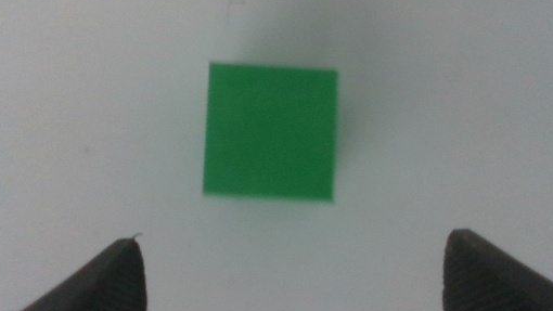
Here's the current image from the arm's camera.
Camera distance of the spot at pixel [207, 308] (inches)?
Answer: 9.1 inches
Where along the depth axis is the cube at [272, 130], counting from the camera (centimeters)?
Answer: 18.0 centimeters
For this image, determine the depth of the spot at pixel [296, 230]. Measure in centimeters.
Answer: 23.4 centimeters
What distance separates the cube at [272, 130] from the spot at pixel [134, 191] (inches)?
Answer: 3.4 inches
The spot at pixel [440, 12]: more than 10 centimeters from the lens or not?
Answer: Yes
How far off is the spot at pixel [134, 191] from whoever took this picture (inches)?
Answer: 9.1 inches
